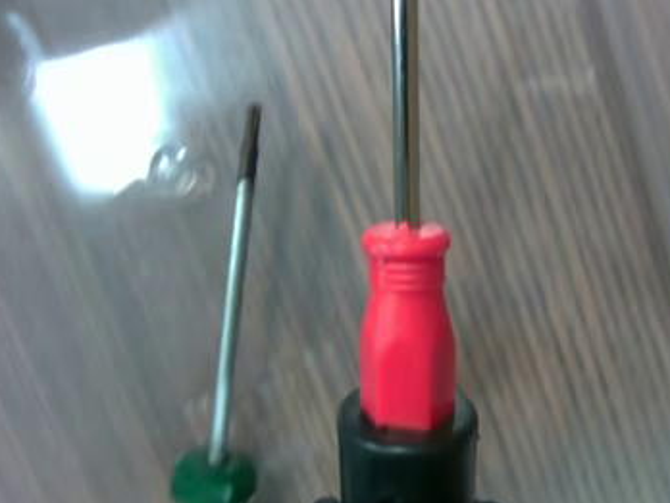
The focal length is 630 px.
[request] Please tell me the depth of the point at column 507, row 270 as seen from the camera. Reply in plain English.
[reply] In camera coordinates, the point at column 507, row 270 has a depth of 4.3 in.
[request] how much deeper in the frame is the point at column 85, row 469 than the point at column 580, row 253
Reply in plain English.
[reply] Relative to the point at column 580, row 253, the point at column 85, row 469 is further back by 1.7 in.
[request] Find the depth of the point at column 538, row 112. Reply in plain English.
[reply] The distance between the camera and the point at column 538, row 112 comes out to 4.1 in.
